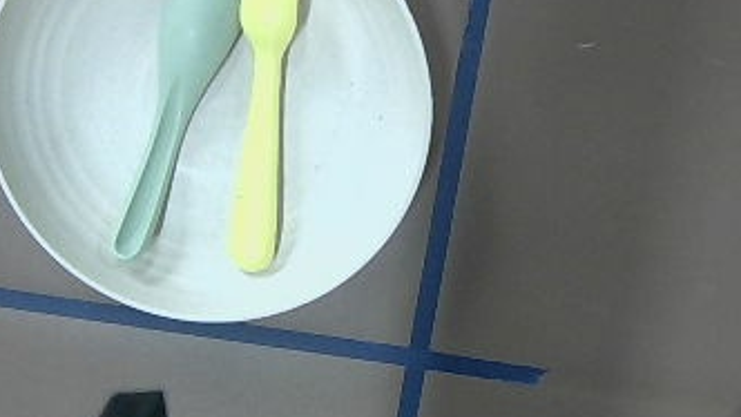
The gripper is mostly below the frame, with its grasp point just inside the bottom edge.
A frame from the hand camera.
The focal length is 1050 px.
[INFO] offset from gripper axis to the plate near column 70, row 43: Left: 17.0 cm, up: 2.6 cm
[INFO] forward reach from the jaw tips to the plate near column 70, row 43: 32.1 cm
